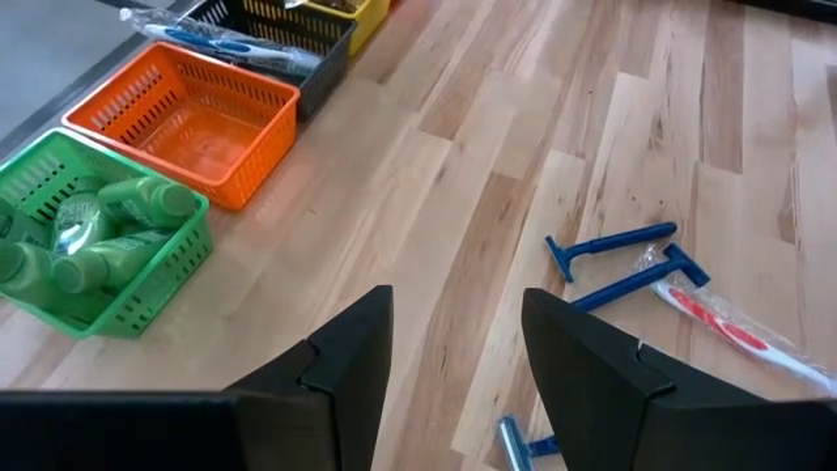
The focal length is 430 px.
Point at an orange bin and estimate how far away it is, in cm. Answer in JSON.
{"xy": [192, 115], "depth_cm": 40.6}
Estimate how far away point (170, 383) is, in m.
0.29
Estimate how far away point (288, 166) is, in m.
0.38
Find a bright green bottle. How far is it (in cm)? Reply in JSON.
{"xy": [152, 202], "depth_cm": 27.7}
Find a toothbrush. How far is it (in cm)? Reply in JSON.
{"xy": [763, 351], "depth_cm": 30.4}
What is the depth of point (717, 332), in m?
0.32
